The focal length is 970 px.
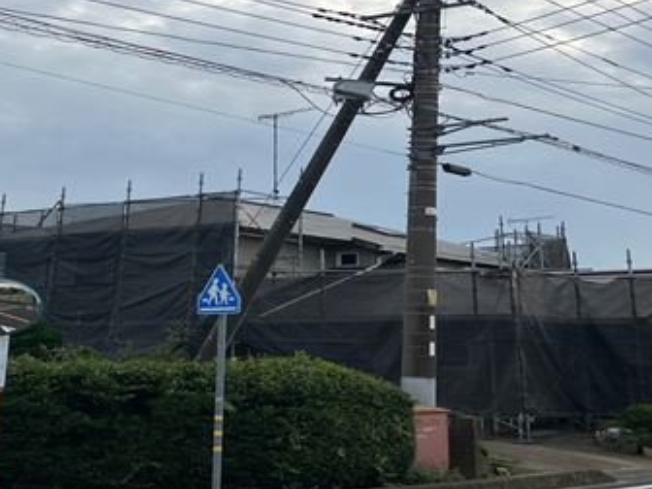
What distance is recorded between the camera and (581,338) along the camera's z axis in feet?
77.7

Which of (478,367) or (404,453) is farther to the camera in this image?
(478,367)

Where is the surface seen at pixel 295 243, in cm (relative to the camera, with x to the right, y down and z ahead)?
(-86, -3, 2758)

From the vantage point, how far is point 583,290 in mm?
24271

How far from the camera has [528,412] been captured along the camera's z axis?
71.5 ft

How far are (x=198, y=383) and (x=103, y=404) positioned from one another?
1.17 m

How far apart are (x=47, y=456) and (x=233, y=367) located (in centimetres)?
252

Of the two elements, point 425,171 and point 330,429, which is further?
point 425,171

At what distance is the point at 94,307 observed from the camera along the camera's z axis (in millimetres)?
25355

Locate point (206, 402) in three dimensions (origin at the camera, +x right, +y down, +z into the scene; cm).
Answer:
(-144, 188, 1177)

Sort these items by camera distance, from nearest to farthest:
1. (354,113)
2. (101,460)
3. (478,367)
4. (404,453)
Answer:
(101,460) < (404,453) < (354,113) < (478,367)

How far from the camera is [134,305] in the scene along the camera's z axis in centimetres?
2457

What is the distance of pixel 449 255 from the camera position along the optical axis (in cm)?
3514

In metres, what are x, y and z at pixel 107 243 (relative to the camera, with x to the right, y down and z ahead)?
(-5.78, -0.01, 25.49)

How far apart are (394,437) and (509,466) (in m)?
3.53

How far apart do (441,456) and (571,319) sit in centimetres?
1022

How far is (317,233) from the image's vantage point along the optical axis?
95.5 feet

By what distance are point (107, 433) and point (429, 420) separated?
498 cm

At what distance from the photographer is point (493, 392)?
71.4ft

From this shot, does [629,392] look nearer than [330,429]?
No

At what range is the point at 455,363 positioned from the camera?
22.2 meters

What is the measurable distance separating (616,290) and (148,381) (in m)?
15.3

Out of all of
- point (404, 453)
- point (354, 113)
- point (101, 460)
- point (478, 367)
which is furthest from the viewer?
point (478, 367)
